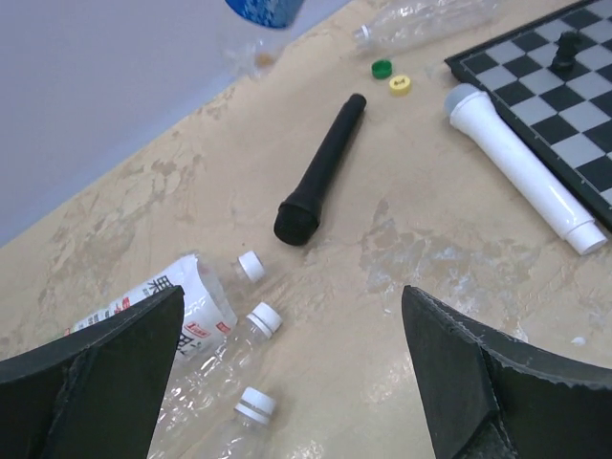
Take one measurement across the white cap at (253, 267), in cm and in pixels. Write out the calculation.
Physical span ~ 3.0 cm
Opposite edges: (244, 253), (260, 278)
Apparent span = sqrt((260 - 244)**2 + (278 - 253)**2) = 30 px
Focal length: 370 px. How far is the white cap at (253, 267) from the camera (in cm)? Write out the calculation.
Depth = focal length * physical span / apparent span = 370 * 3.0 / 30 = 37.0 cm
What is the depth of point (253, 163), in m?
0.518
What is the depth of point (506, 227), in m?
0.381
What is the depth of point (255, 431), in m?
0.307
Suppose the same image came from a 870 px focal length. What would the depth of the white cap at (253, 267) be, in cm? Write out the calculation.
Depth = focal length * physical span / apparent span = 870 * 3.0 / 30 = 87.0 cm
